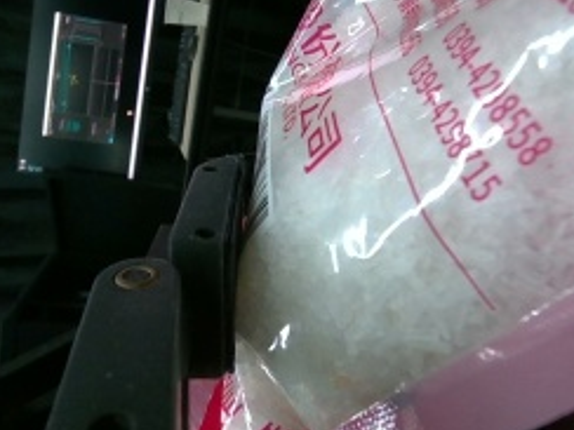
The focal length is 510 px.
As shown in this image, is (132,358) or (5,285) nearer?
(132,358)

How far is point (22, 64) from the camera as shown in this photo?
1896mm

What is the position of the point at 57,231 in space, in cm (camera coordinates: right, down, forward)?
(-84.9, 6.0, 187.9)

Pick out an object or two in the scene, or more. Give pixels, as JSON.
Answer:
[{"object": "bag", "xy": [492, 153]}]

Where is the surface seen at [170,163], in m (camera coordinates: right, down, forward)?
(-0.402, -0.179, 1.753)

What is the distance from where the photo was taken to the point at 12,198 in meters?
1.998

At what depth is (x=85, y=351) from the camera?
60 mm

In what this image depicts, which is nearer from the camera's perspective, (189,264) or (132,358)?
(132,358)

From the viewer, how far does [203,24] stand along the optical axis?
4.083 ft

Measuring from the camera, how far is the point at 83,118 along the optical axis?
1.645 m

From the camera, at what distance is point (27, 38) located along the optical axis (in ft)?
6.169

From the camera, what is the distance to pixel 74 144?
5.449 feet

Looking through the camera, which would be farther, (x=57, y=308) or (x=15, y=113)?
(x=15, y=113)

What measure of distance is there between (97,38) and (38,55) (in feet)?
0.628

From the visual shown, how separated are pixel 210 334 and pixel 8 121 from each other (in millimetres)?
2164

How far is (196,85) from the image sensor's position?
126.5cm

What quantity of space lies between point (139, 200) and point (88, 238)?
32.6 centimetres

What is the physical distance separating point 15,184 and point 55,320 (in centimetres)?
67.2
